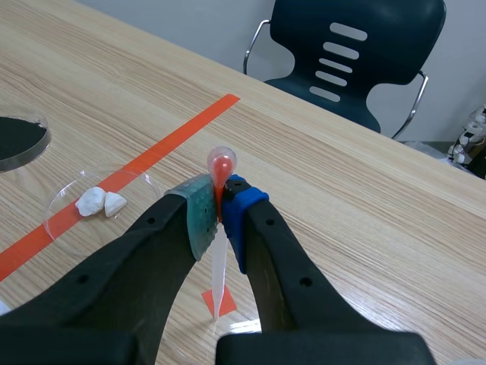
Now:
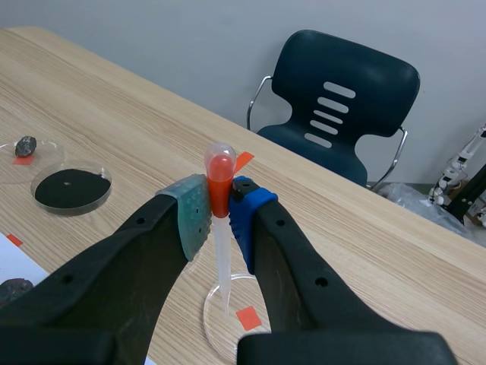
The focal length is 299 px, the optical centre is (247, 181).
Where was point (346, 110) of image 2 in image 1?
[356, 56]
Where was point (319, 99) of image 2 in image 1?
[325, 44]
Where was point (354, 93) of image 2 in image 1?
[365, 34]
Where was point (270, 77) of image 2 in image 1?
[268, 21]
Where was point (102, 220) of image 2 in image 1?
[31, 178]
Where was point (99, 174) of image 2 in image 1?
[37, 122]
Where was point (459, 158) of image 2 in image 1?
[483, 110]
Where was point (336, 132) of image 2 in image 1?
[344, 84]
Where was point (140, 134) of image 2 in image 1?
[97, 77]
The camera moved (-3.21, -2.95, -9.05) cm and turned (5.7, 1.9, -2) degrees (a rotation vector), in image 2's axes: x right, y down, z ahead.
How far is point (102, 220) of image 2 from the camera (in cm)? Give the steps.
In image 1: (31, 178)
Lens distortion: small
Without the rotation = (31, 178) rotated by (-5.7, -1.9, 2) degrees = (15, 200)
Disparity in x = 15 - 102 = -87 px
Pixels from centre = 15 - 247 = -232 px
Depth = (focal length · move right - pixels from centre · move ahead) / disparity = (299 · (-3.21) - (-232) · (-9.05)) / (-87) = (-959.79 - 2099.6) / (-87) = -3059.39 / (-87) = 35.2 cm
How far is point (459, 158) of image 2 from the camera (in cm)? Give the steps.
In image 1: (483, 110)
Lens distortion: too large to triangulate
Estimated depth ≈ 141.7 cm
